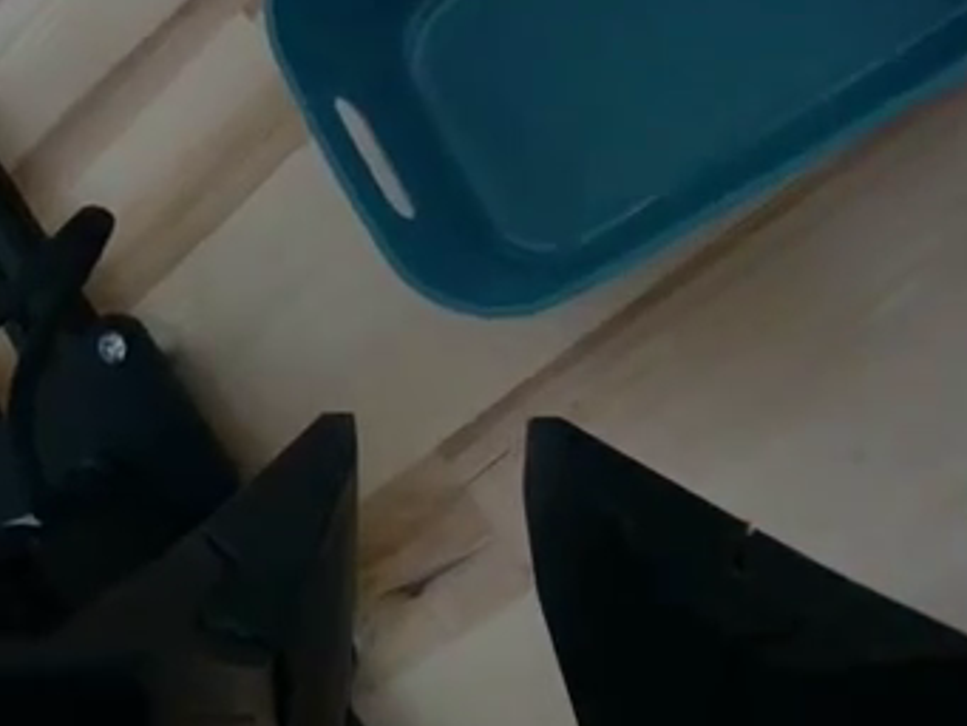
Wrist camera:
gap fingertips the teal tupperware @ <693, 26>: 159 millimetres
